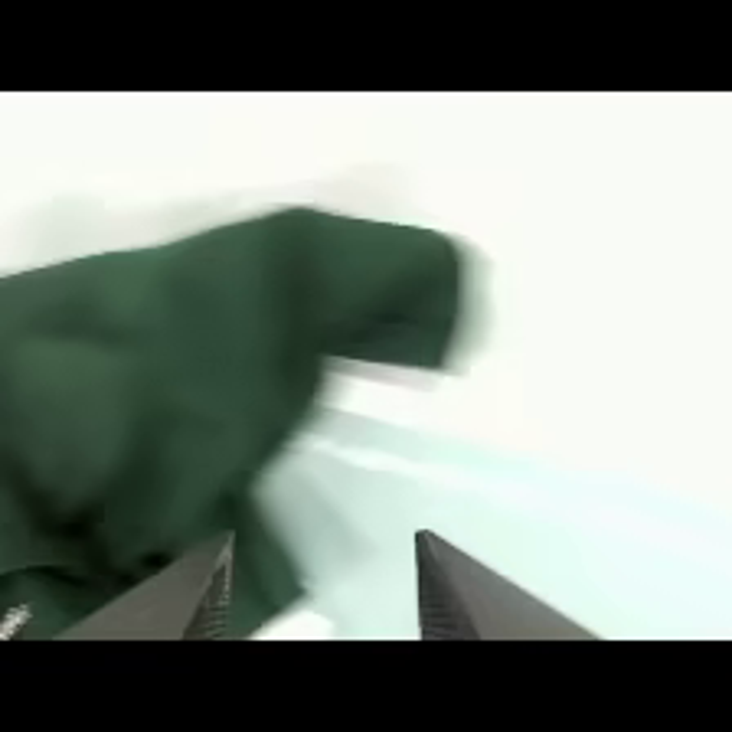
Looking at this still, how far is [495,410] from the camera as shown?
328 mm

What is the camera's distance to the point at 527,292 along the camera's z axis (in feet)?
1.039

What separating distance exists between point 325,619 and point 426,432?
0.359ft

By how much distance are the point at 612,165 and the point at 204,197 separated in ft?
0.611

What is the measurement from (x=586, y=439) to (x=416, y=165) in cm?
13.9

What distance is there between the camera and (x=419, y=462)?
1.128 feet

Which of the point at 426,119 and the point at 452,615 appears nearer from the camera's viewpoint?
the point at 452,615

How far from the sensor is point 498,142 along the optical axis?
313mm

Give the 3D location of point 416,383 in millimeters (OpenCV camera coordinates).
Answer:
(45, -10, 339)

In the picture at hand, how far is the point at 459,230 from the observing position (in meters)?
0.323

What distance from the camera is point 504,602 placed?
14.6 cm

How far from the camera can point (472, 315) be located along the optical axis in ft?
1.069

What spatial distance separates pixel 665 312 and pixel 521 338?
2.21 inches

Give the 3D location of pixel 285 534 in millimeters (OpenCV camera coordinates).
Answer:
(-16, 64, 375)

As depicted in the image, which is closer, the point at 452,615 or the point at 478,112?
the point at 452,615

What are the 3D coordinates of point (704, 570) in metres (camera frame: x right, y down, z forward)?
(0.155, 0.066, 0.302)

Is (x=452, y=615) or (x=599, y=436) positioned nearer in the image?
(x=452, y=615)

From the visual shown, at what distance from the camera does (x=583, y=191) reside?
303 millimetres

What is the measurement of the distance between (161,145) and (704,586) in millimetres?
317

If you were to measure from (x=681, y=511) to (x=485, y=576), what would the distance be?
7.11 inches

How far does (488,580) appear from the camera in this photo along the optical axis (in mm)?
159
